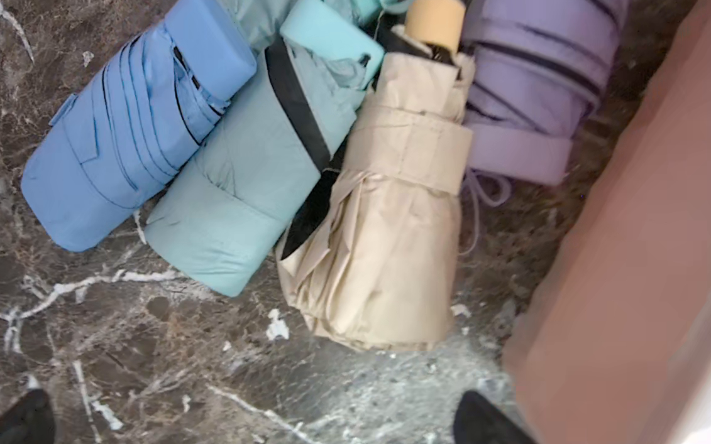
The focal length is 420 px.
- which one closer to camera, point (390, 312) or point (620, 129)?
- point (390, 312)
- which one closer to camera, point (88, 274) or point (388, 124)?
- point (388, 124)
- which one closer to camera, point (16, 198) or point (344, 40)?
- point (344, 40)
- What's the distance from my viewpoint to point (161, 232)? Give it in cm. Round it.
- 23 cm
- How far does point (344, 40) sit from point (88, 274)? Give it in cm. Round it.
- 22 cm
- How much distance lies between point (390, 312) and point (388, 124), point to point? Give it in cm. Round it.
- 8 cm
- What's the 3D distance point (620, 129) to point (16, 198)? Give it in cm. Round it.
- 38 cm
